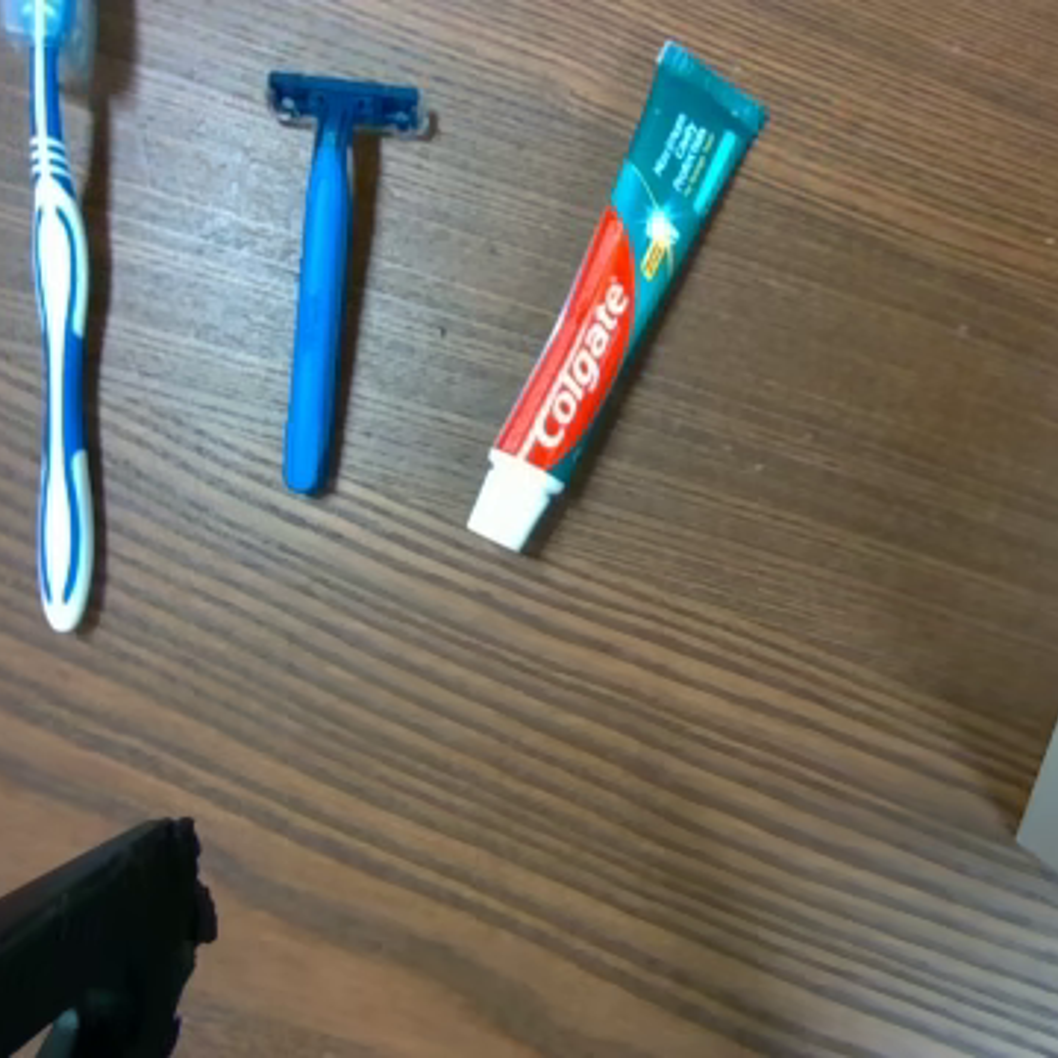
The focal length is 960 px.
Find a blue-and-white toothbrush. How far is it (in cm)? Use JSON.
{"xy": [66, 542], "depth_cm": 25.5}
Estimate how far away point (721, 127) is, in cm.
26.5
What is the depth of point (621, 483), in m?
0.27
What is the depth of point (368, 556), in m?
0.27
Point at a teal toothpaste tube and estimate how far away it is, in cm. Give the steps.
Location: (700, 121)
Edges: (516, 548), (716, 77)
Size in pixels = √((716 − 516)² + (548 − 77)²) = 512 px
Physical size ≈ 14.1 cm
Depth = focal length × physical size / size in pixels = 960 × 14.1 / 512 = 26.4 cm
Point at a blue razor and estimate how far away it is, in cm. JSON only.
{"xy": [354, 107], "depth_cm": 25.5}
